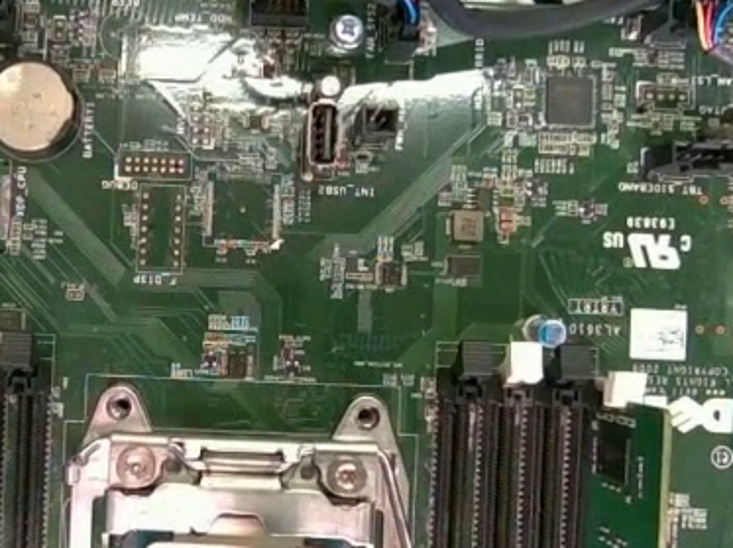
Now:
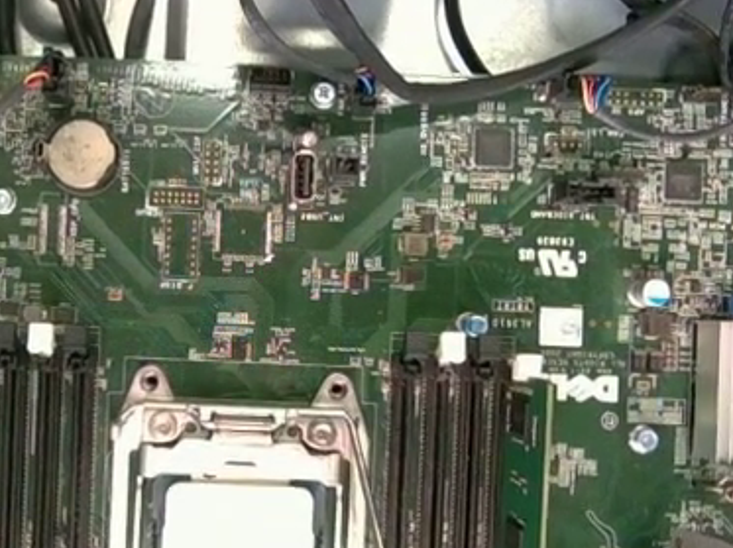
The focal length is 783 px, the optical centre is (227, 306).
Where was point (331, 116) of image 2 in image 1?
[357, 59]
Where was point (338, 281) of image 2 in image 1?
[368, 275]
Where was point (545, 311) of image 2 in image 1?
[637, 313]
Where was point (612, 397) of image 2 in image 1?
[725, 427]
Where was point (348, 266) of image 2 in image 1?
[380, 254]
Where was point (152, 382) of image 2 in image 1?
[122, 406]
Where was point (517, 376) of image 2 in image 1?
[611, 400]
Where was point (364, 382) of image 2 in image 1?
[402, 407]
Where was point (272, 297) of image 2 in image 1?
[280, 295]
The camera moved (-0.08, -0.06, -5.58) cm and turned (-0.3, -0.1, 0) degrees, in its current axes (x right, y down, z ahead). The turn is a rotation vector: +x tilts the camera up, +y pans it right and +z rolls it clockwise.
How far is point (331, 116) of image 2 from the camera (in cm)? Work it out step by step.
In image 1: (357, 59)
Lens distortion: small
With the camera's turn undone = (357, 59) rotated by (0.3, 0.1, 0) degrees = (359, 54)
Parallax in y = 54 - 116 = -62 px
Pixels from centre = 54 - 306 = -252 px
Depth = (focal length * move down - pixels from centre * move ahead) / parallax = (783 * (-0.06) - (-252) * (-5.58)) / (-62) = (-46.98 - 1406.16) / (-62) = -1453.14 / (-62) = 23.4 cm
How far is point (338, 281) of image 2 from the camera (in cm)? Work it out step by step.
In image 1: (368, 275)
Lens distortion: small
With the camera's turn undone = (368, 275) rotated by (0.3, 0.1, 0) degrees = (369, 271)
Parallax in x = 369 - 338 = 31 px
Pixels from centre = 369 - 227 = 142 px
Depth = (focal length * move right - pixels from centre * move ahead) / parallax = (783 * (-0.08) - 142 * (-5.58)) / 31 = (-62.64 - (-792.36)) / 31 = 729.72 / 31 = 23.5 cm
